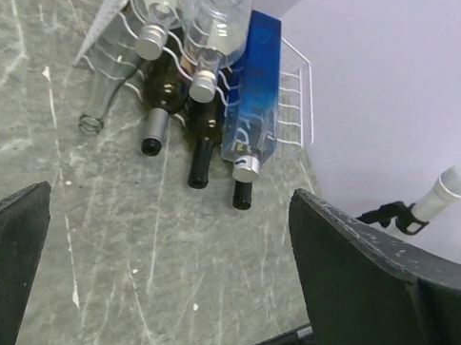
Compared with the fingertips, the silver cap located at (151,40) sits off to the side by 4cm to the left.
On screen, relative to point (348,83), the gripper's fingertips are lower.
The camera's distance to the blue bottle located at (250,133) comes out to 57cm.
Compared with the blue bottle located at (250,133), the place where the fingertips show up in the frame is lower.
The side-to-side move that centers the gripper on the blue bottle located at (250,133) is 9cm to the right.
